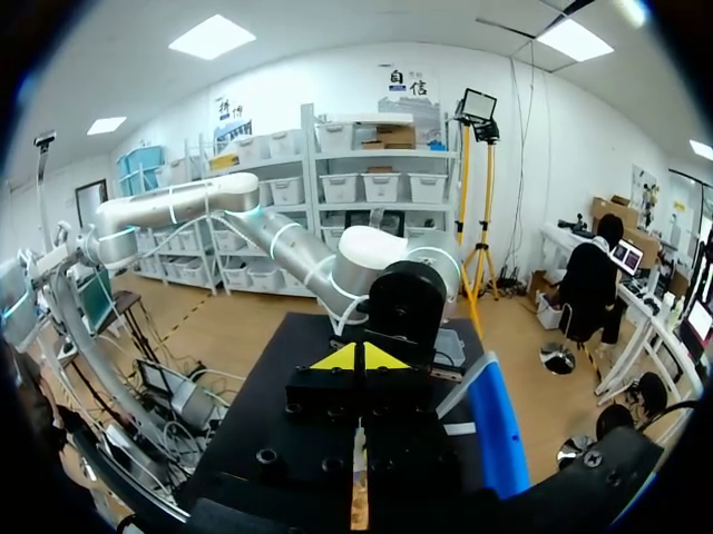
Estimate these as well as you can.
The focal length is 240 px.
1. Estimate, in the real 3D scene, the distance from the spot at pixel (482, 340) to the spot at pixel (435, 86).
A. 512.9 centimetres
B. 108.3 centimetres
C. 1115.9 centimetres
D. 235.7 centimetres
D.
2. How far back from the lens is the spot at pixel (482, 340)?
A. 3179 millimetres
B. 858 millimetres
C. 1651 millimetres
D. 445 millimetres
C.
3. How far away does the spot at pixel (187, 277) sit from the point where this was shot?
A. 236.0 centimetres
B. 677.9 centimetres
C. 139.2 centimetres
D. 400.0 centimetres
A.
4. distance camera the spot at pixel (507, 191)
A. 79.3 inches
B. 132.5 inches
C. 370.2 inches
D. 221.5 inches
A.
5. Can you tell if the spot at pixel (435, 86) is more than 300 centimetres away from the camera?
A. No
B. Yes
A.
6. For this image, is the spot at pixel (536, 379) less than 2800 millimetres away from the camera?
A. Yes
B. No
A.
